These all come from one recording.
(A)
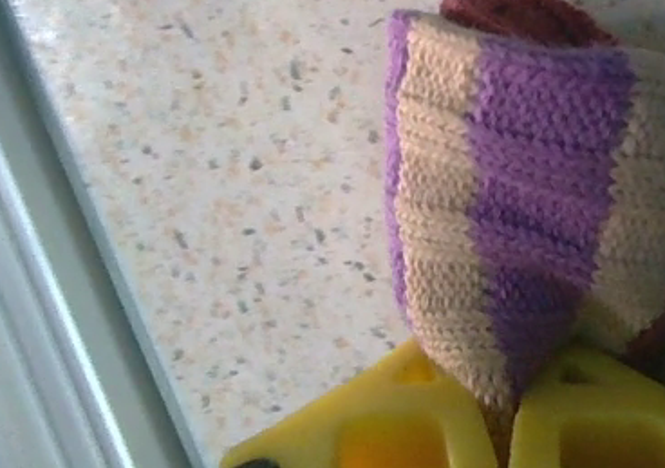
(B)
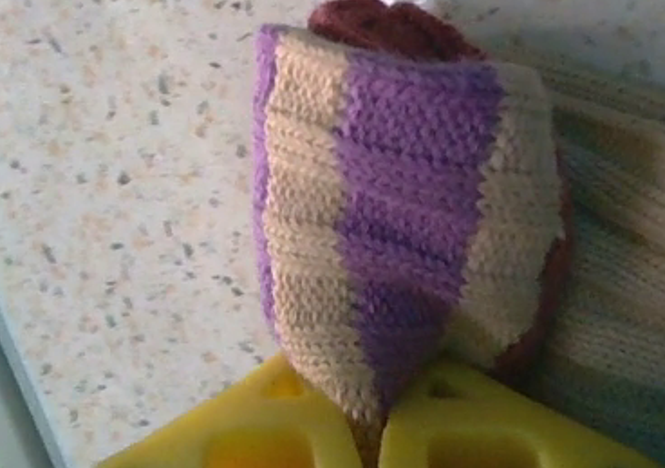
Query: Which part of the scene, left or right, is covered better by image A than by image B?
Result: left
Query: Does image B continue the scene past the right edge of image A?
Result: yes
